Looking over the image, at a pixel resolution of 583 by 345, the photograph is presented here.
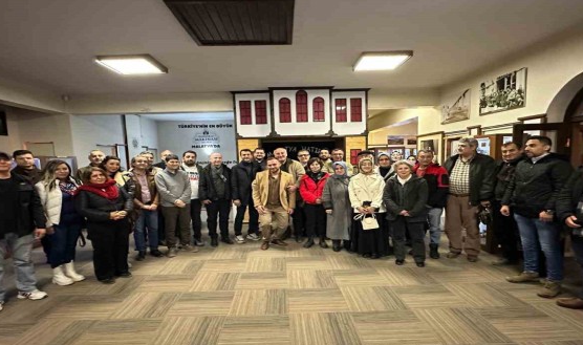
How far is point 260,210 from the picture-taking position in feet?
15.1

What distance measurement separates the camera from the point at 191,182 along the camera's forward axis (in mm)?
4798

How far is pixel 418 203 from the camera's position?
381cm

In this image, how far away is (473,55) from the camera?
4585 millimetres

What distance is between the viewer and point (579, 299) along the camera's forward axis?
2755 millimetres

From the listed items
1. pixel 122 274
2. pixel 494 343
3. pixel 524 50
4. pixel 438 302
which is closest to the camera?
pixel 494 343

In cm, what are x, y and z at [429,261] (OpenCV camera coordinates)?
(188, 123, 398)

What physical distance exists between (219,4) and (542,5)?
326cm

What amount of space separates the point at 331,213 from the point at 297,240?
0.99m

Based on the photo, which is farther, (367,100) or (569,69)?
(367,100)

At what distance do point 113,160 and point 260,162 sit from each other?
91.6 inches

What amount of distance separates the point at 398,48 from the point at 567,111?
2441mm

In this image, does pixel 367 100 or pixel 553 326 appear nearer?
pixel 553 326

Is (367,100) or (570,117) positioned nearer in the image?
(570,117)

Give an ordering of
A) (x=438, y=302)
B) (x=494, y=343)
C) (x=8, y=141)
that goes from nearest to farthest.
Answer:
(x=494, y=343), (x=438, y=302), (x=8, y=141)

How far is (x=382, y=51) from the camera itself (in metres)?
4.33

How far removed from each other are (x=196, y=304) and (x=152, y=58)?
11.5ft

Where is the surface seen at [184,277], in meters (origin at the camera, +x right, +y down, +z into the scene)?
(-1.35, 1.32, 3.58)

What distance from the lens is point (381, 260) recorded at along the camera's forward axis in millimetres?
4044

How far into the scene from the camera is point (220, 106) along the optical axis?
672 centimetres

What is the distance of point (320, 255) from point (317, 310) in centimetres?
151

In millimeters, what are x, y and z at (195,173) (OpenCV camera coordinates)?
(-1625, 31, 4896)

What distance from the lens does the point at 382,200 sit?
13.4 ft
